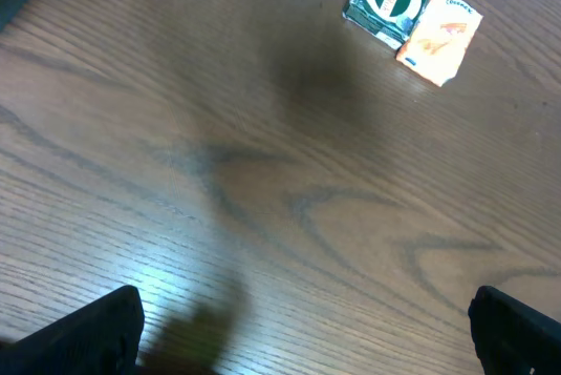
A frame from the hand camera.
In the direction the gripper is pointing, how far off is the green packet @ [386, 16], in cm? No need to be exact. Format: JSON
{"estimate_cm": 26}
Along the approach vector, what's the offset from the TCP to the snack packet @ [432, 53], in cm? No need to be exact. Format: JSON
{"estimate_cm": 25}
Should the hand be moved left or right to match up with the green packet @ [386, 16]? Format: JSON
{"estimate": "right"}
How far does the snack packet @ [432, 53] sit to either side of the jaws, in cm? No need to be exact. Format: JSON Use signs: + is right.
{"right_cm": 11}
